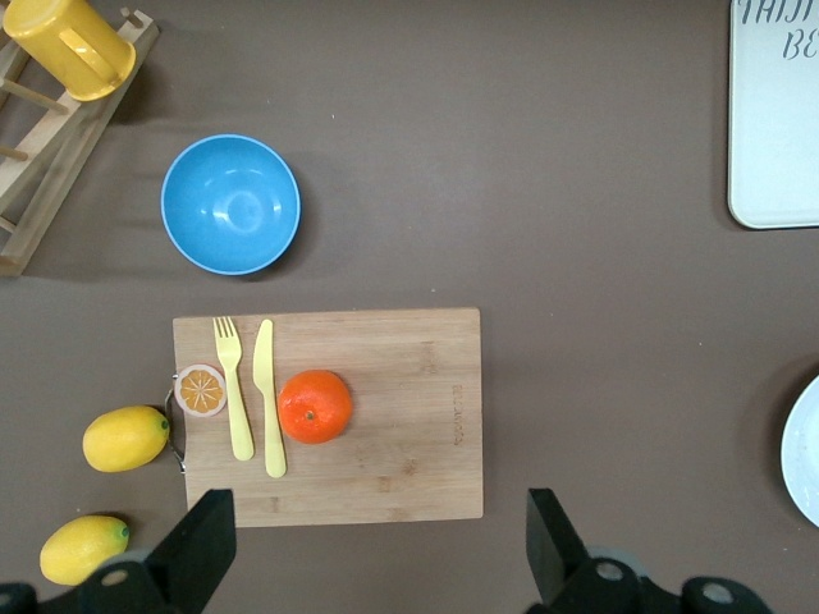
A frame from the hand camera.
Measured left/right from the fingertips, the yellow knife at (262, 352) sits 15.2 centimeters left.
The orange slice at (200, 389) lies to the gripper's left.
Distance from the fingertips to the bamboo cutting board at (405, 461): 39.8 centimeters.
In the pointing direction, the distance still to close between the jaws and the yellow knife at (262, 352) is 36.8 centimeters.
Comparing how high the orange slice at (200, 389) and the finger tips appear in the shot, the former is higher.
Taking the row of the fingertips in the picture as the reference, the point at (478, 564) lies below it.
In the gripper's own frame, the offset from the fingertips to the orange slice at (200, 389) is 22.0 centimeters left, 5.3 centimeters down and 36.4 centimeters forward.
